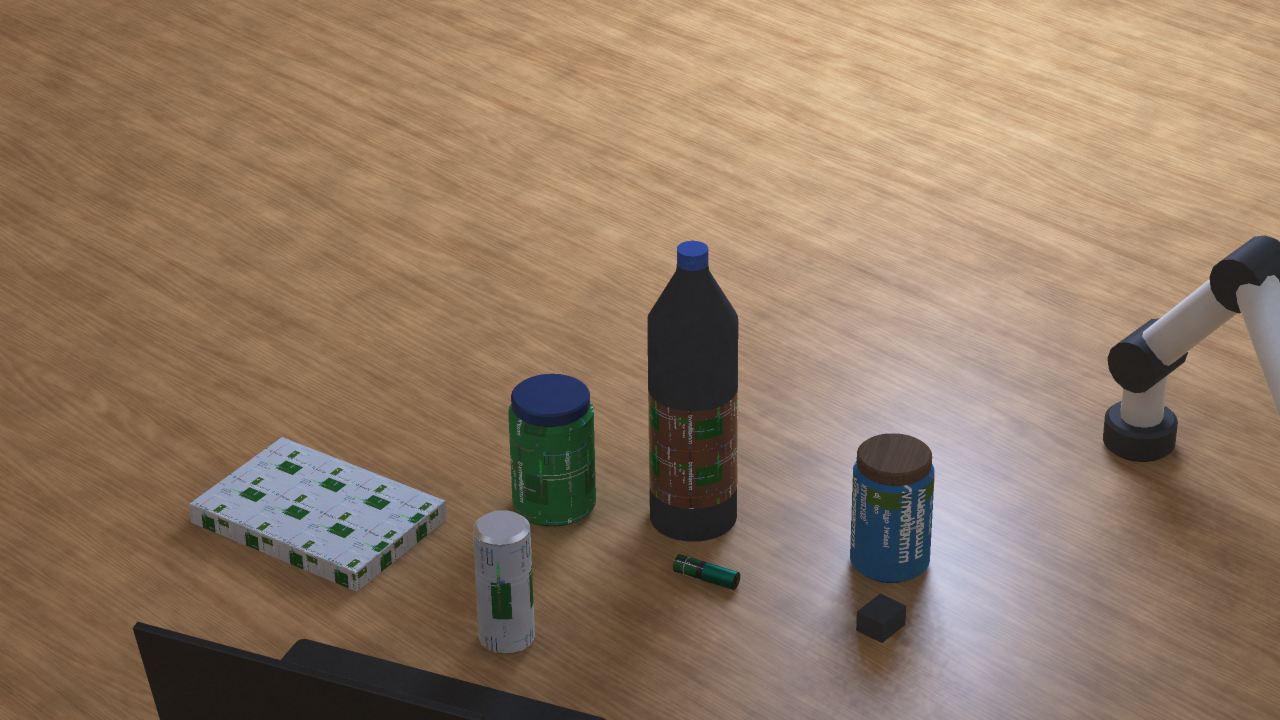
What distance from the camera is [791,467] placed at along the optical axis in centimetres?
280.5

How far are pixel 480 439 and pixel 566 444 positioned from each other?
21.5 centimetres

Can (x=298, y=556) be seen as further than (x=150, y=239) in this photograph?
No

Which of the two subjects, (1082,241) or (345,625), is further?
(1082,241)

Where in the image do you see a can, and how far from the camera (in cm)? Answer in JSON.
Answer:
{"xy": [504, 582], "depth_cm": 249.7}

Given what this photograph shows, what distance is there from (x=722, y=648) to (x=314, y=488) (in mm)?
472

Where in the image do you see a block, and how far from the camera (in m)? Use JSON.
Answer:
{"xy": [881, 618], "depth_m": 2.549}

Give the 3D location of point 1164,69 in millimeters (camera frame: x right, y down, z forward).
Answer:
(695, -385, 3586)

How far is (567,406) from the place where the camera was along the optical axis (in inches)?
104.70

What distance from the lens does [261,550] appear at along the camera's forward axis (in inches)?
105.82

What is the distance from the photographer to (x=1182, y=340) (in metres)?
2.711

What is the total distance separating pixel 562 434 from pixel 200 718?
20.30 inches

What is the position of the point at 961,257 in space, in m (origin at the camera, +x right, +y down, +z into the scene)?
(0.377, -0.120, 3.170)

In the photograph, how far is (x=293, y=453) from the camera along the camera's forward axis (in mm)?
2795

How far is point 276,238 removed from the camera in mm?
3229

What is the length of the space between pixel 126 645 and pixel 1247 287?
1.127 m

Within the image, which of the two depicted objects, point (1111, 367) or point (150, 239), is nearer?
point (1111, 367)

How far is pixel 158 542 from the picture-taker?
2.706 metres

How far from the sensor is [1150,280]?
3119mm
